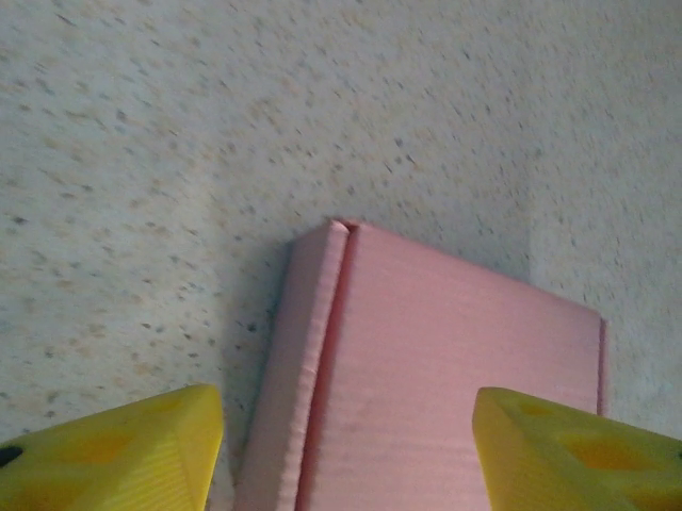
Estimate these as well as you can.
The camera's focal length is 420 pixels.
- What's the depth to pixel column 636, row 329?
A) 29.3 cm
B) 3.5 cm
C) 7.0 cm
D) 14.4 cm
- A) 29.3 cm
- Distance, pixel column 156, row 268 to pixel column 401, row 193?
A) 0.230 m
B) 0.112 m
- B) 0.112 m
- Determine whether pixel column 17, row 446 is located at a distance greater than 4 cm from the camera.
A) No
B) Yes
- B) Yes
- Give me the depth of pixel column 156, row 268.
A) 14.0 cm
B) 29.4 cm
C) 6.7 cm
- A) 14.0 cm
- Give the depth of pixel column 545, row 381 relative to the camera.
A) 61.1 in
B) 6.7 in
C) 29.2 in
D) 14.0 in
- B) 6.7 in
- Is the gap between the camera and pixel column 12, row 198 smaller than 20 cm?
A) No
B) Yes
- B) Yes
